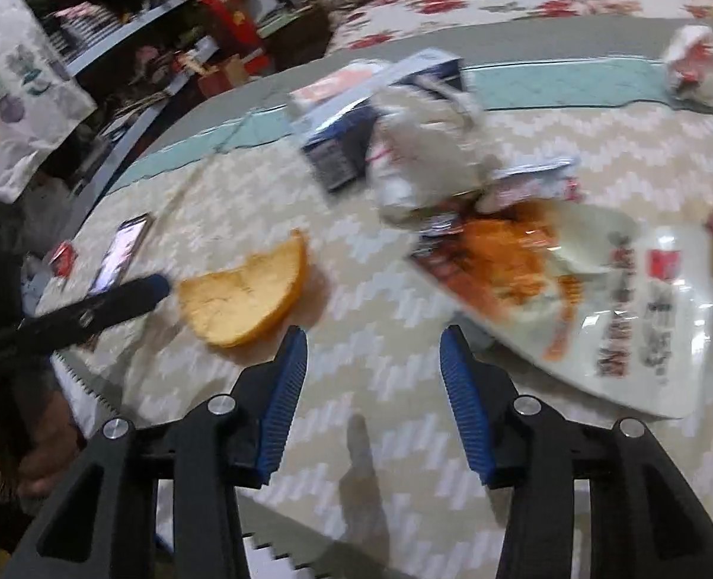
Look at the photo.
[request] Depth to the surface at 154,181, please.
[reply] Judging by eye, the surface at 154,181 is 0.458 m from the camera.
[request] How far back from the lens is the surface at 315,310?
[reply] The surface at 315,310 sits 0.196 m from the camera.
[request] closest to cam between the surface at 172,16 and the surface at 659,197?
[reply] Looking at the surface at 172,16 and the surface at 659,197, the camera sits closer to the surface at 659,197.
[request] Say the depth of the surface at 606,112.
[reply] The surface at 606,112 appears at a camera distance of 0.180 m.
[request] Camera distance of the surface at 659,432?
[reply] The distance from the camera to the surface at 659,432 is 0.091 m.
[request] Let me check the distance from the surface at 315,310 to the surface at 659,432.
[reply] Taking depth into account, the surface at 315,310 and the surface at 659,432 are 0.173 m apart.
